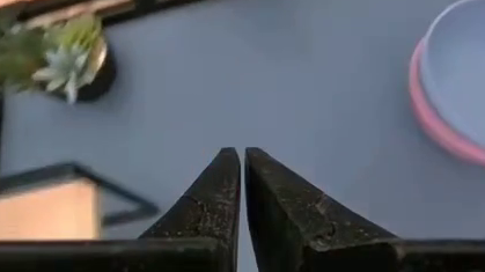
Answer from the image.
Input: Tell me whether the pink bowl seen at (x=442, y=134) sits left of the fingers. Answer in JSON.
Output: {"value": false}
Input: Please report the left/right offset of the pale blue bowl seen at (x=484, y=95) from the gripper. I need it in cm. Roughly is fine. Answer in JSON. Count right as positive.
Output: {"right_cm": 28}
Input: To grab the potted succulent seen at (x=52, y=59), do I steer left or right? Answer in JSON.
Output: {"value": "left"}
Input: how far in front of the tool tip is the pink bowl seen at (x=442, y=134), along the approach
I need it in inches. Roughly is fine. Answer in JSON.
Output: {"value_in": 9}
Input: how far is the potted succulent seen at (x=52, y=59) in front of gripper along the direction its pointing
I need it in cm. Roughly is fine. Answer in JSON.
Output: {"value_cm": 33}
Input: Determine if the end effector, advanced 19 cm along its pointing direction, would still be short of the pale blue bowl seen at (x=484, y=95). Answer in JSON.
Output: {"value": true}
